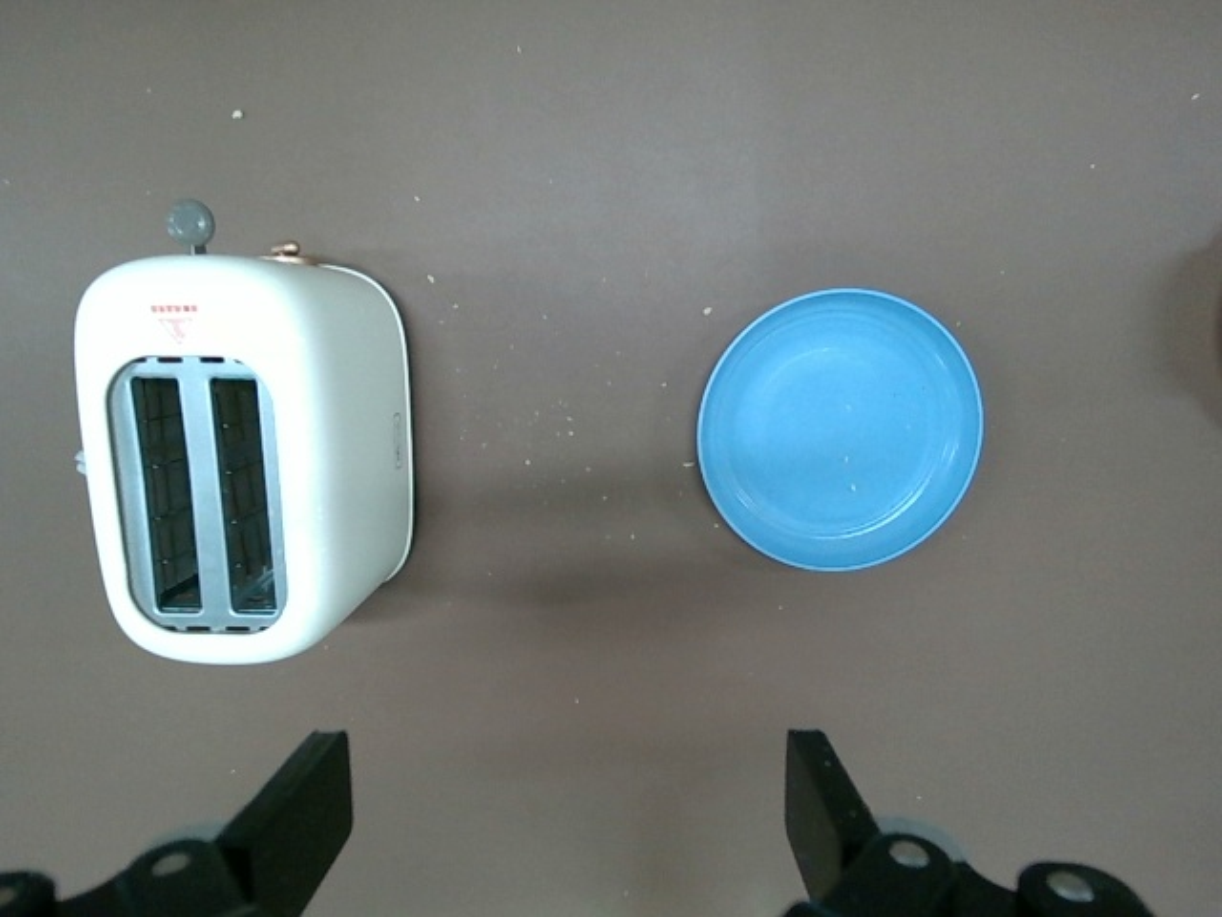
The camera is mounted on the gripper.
[request] To reach the blue plate at (842,411), does the white toaster need to go left or right, judging by the image?
[reply] right
[request] The blue plate at (842,411) wider than 0.08m? Reply YES or NO.
[reply] YES
[request] Is the white toaster narrow enough for the jaws at an opening of 0.4m? Reply YES or NO.
[reply] YES
